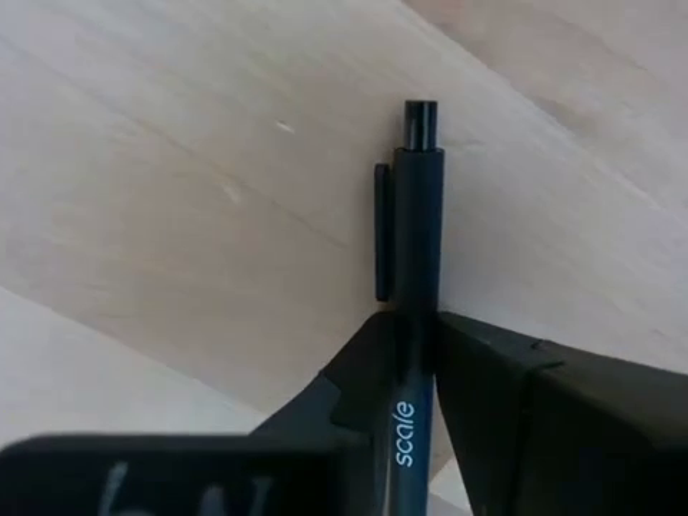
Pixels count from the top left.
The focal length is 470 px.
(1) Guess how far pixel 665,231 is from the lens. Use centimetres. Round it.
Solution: ~10 centimetres.
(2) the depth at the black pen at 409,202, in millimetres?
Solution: ~92 millimetres.
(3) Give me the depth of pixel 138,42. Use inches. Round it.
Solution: ~3 inches.
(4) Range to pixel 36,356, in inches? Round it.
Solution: ~4 inches.
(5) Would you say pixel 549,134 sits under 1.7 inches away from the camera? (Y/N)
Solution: N.
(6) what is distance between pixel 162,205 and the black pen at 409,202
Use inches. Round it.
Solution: ~2 inches.
